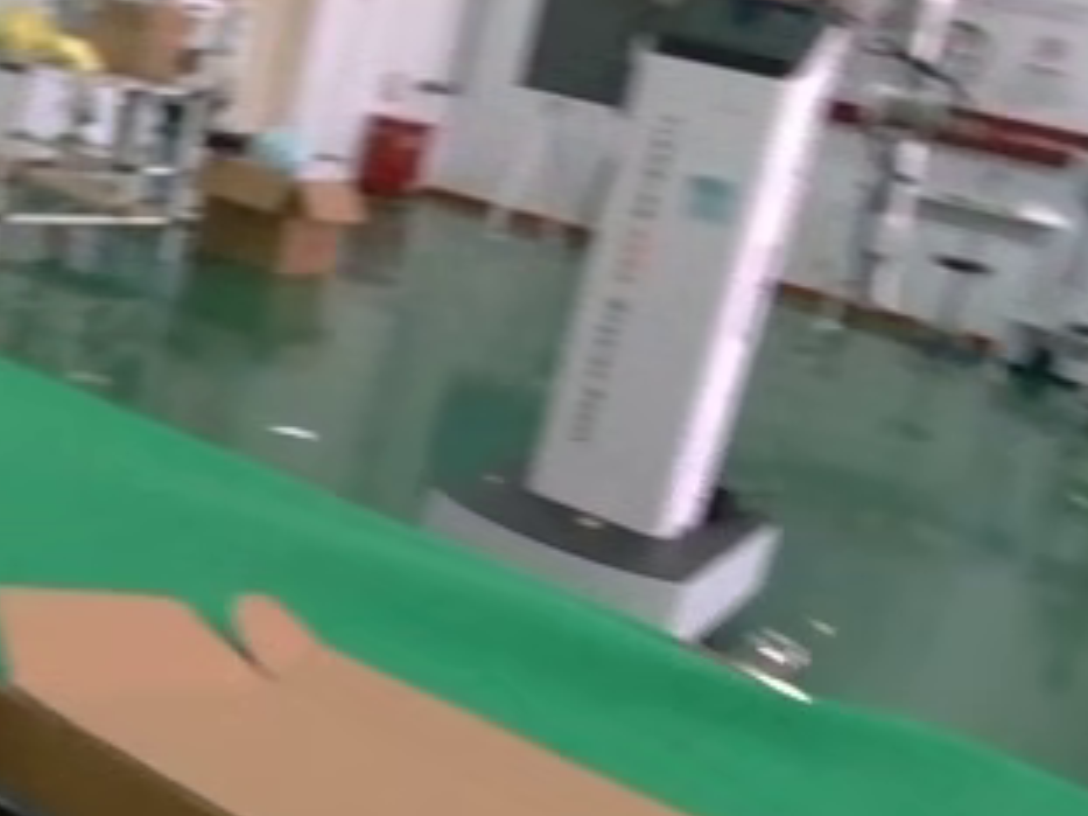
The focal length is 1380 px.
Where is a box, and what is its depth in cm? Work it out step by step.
Location: (271, 222)
Edge pixels: (204, 204), (347, 236)
Apparent size = √((347 − 204)² + (236 − 204)²) = 147 px
Real size ≈ 62.0 cm
Depth = focal length × real size ÷ apparent size = 1380 × 62.0 ÷ 147 = 582.0 cm
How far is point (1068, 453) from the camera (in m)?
5.101
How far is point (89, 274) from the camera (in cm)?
491.4
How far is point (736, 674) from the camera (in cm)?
71.1
